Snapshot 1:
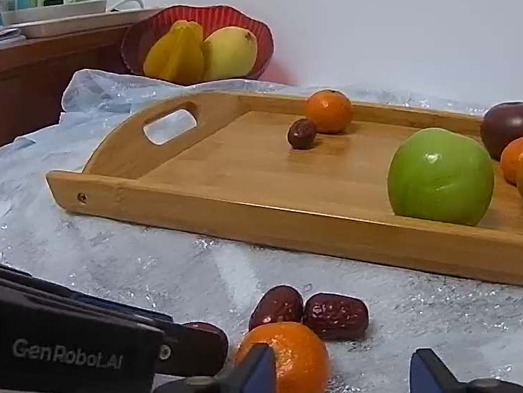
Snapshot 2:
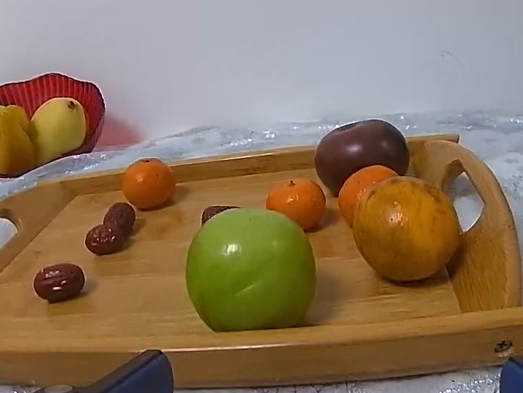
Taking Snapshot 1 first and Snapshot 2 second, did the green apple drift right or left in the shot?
left
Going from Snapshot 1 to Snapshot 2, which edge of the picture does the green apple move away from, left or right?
right
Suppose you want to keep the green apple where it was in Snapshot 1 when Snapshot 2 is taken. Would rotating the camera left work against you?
no
